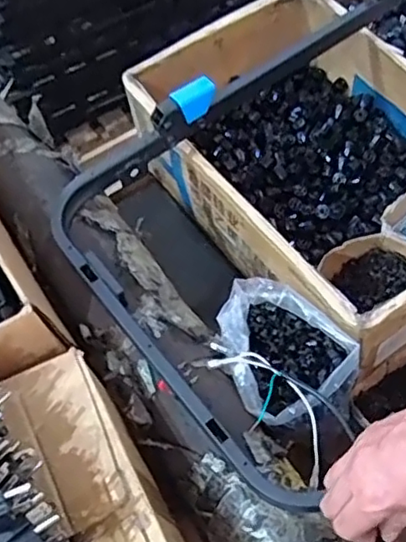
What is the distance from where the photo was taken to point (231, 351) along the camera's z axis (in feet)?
2.259

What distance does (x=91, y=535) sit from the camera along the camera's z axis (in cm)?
54.9

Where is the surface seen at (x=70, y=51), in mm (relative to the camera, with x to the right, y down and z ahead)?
(-402, -670, 2059)

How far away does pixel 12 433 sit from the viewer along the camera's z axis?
60.2cm

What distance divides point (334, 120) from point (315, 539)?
69.8 centimetres

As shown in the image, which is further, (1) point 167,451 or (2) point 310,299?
(2) point 310,299

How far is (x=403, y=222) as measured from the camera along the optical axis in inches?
36.26

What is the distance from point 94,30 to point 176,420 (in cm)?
175.2

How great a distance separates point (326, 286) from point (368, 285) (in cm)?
17.0

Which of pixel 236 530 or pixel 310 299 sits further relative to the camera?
pixel 310 299

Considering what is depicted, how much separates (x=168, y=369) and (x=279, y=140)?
48.9cm

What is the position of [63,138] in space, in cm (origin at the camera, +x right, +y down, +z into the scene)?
(-44.0, -41.2, 208.4)

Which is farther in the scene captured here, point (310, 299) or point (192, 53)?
point (192, 53)

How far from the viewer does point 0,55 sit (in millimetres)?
1725

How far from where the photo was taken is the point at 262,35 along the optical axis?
3.367 feet

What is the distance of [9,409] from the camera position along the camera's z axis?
2.007ft

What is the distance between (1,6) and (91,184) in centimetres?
104.3

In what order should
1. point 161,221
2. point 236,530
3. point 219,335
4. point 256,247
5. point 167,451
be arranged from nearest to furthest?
point 236,530 < point 167,451 < point 219,335 < point 256,247 < point 161,221

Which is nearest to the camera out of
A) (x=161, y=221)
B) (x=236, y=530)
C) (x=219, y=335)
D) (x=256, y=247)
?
(x=236, y=530)

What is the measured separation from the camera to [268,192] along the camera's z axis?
94.3 cm

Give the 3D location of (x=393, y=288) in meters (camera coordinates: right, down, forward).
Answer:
(0.266, 0.026, 0.824)

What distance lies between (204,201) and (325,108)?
1.016ft

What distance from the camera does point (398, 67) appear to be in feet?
3.023
